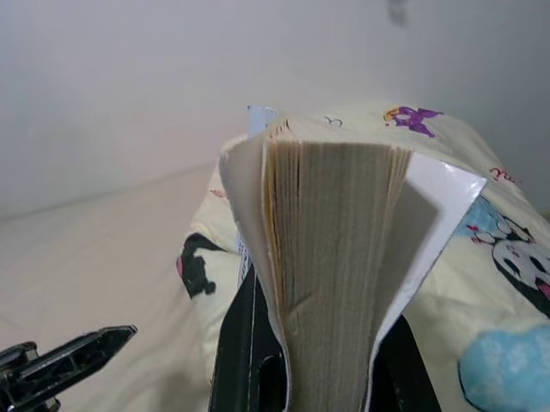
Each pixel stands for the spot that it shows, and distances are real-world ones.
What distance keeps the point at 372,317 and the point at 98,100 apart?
3.395ft

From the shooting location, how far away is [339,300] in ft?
0.210

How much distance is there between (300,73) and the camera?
84.7 cm

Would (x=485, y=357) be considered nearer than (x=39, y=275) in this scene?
Yes

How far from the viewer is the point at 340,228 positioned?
0.064 m

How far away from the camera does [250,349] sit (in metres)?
0.066

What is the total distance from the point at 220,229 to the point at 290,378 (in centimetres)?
56.7

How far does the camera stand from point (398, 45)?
0.815 m

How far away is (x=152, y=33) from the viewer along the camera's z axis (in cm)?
83.0

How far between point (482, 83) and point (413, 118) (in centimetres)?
19.8

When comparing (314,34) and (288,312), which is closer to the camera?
(288,312)

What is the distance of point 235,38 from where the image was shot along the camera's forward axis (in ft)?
2.708

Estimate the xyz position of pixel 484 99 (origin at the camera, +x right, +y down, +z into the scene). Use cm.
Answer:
(51.5, -25.5, 84.8)

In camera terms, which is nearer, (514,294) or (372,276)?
(372,276)

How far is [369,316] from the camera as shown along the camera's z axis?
65 mm

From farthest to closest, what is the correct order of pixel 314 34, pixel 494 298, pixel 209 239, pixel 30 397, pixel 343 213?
pixel 314 34 > pixel 209 239 > pixel 494 298 > pixel 30 397 > pixel 343 213

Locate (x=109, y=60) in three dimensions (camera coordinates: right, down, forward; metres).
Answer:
(-0.419, -0.359, 0.870)

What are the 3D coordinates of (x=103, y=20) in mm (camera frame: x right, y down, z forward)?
(-412, -438, 826)

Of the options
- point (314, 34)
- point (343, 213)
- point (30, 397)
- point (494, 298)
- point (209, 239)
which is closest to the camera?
point (343, 213)

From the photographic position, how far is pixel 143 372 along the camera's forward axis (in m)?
0.487

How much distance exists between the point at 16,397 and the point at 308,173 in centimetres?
28.7

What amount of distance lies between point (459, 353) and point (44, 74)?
3.565 feet
